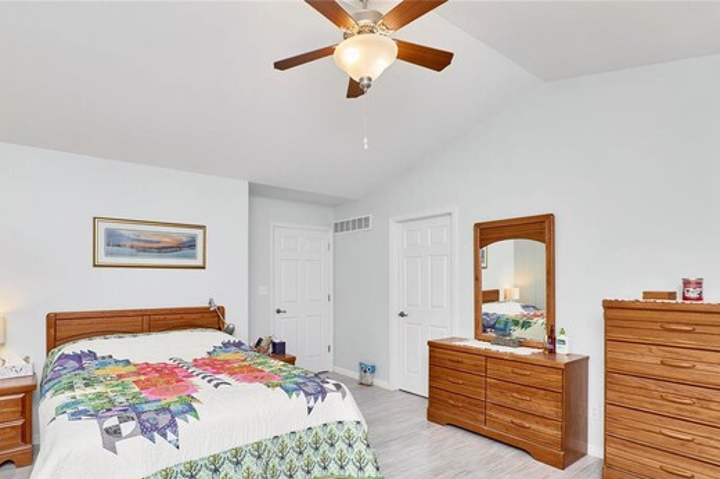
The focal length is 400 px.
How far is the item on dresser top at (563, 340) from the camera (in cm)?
326.2
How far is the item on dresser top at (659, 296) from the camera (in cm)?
270.3
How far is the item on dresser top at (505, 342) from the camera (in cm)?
360.7
